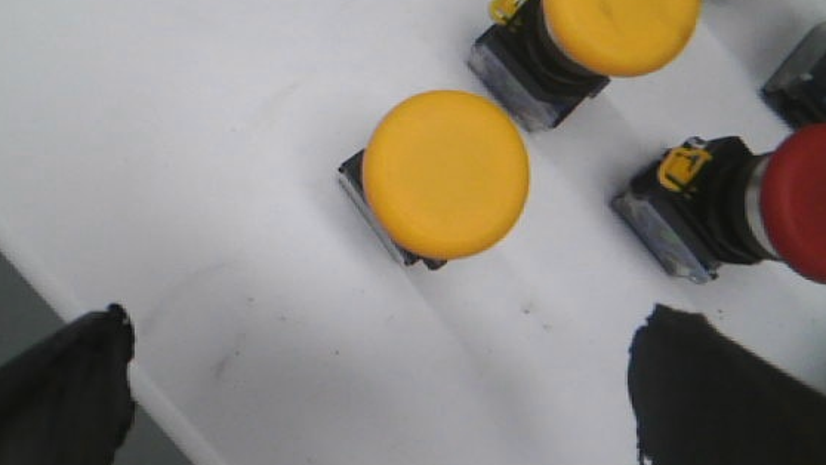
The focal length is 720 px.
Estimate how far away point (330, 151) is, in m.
0.232
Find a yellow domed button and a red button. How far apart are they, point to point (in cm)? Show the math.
Yellow domed button: at (444, 168), depth ~ 16.0 cm
Red button: at (810, 196), depth ~ 17.0 cm
Offset across the image ~ 8.6 cm
Depth offset = 17.0 - 16.0 = 1.0 cm
Straight-line distance = sqrt(offset across the image**2 + depth offset**2) = sqrt(8.6**2 + 1.0**2) = 8.7 cm
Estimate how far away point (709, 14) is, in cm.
25.4
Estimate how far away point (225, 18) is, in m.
0.232
